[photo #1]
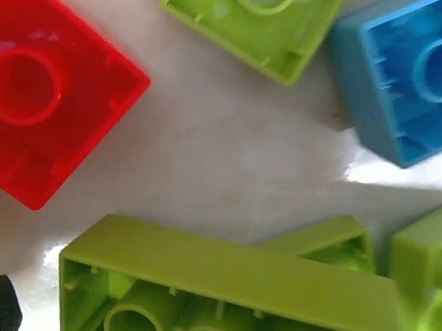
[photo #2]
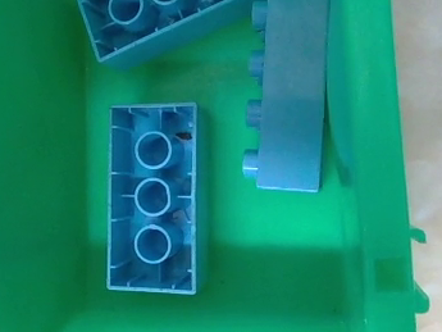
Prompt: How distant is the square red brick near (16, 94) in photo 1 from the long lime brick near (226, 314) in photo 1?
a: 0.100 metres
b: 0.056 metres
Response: b

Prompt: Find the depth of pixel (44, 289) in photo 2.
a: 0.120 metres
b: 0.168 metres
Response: b

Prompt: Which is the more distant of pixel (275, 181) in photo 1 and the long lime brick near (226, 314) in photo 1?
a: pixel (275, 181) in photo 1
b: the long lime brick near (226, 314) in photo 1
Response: a

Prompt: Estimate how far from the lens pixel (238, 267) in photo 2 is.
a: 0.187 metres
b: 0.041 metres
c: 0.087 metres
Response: a

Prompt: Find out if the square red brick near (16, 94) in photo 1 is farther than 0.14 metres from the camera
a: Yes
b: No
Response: b

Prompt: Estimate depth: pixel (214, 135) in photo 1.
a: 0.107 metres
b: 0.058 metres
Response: a

